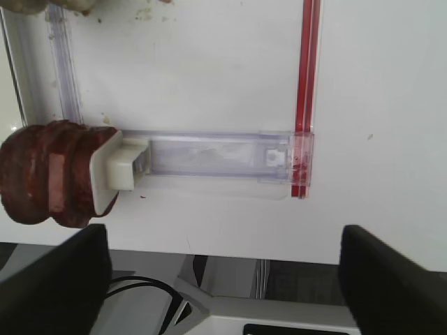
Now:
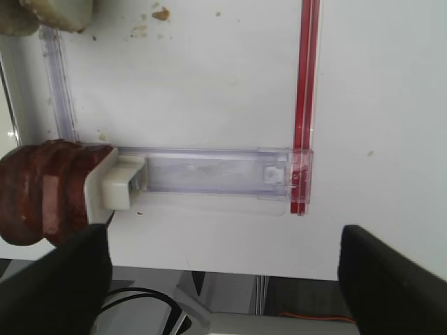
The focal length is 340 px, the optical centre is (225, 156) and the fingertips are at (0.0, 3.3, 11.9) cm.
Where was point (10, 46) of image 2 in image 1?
[17, 25]
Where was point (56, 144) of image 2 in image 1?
[61, 124]
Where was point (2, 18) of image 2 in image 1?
out of view
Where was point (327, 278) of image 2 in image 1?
[327, 262]
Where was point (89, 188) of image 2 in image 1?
[94, 167]
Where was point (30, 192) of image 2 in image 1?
[37, 170]
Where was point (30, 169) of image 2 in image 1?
[36, 147]
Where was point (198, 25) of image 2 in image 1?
[203, 8]
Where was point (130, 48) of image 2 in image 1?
[135, 31]
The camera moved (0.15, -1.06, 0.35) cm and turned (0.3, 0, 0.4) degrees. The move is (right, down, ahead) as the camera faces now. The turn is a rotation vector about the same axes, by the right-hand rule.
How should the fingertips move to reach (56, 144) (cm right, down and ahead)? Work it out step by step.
In image 1: (61, 124)
Lens distortion: small
With the camera's turn undone = (61, 124) rotated by (-0.3, 0, -0.4) degrees = (61, 127)
Disparity in y = 127 − 144 = -17 px
Pixels from centre = 127 − 156 = -29 px
Depth = (focal length × move down − pixels from centre × move ahead) ÷ disparity = (340 × (-1.06) − (-29) × 0.35) ÷ (-17) = (-360.4 − (-10.15)) ÷ (-17) = -350.25 ÷ (-17) = 20.6 cm
Right of the camera = (x − centre x) × depth ÷ focal length = (56 − 225) × 20.6 ÷ 340 = -10.2 cm
Down from the camera = (y − centre y) × depth ÷ focal length = (144 − 156) × 20.6 ÷ 340 = -0.7 cm
Offset = (right, down, depth) − fingertips = (-10.2, -0.7, 20.6) − (0.0, 3.3, 11.9) = (-10.2, -4.0, 8.7) cm
Would closing now pinch that exact spot? no
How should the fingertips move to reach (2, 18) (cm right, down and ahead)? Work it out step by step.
In image 1: out of view, so can't triangulate
Estimated depth ≈ 14.6 cm
Right of the camera = (x − centre x) × depth ÷ focal length = (2 − 225) × 14.6 ÷ 340 = -9.6 cm
Down from the camera = (y − centre y) × depth ÷ focal length = (18 − 156) × 14.6 ÷ 340 = -5.9 cm
Offset = (right, down, depth) − fingertips = (-9.6, -5.9, 14.6) − (0.0, 3.3, 11.9) = (-9.6, -9.2, 2.7) cm
Would closing now pinch that exact spot? no
